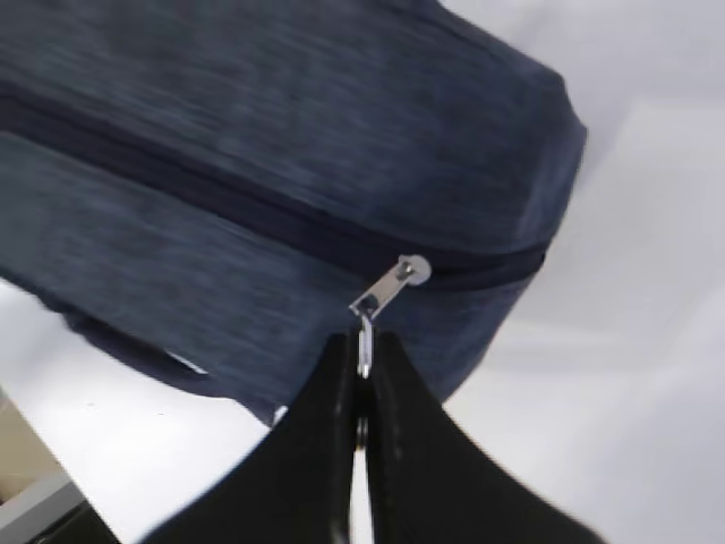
The depth of the spot at [690, 39] is 31.6 centimetres.
The range from the camera to the spot at [100, 396] is 36.6 centimetres.
Ranking the spot at [85, 475] and the spot at [691, 391] by depth, the farther comes out as the spot at [85, 475].
Looking through the camera, the spot at [562, 317] is about 31.5 centimetres away.
